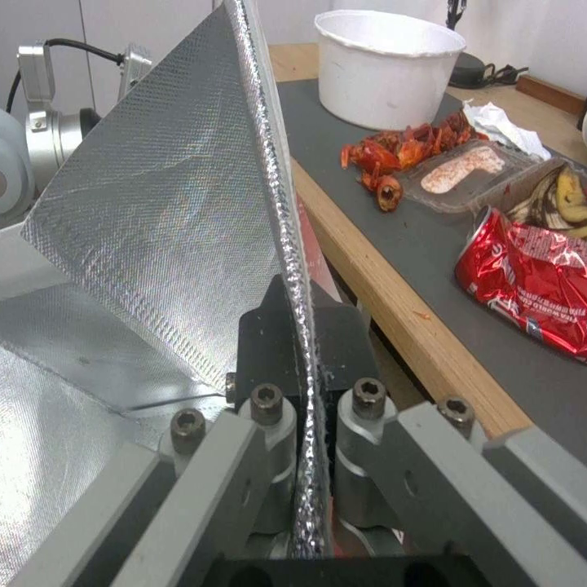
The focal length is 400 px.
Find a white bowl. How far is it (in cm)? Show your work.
Location: (386, 63)
Edge pixels: (320, 62), (448, 80)
Apparent size = √((448 - 320)² + (80 - 62)²) = 129 px
Real size ≈ 17.6 cm
Depth = focal length · real size / apparent size = 400 · 17.6 / 129 = 54.6 cm
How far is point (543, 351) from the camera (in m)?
0.283
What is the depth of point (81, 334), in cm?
24.0
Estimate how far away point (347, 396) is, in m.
0.096
